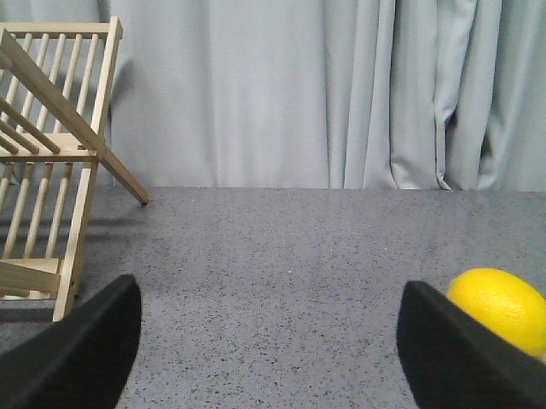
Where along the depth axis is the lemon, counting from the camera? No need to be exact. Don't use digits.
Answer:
three hundred forty-four millimetres
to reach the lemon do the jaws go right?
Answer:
yep
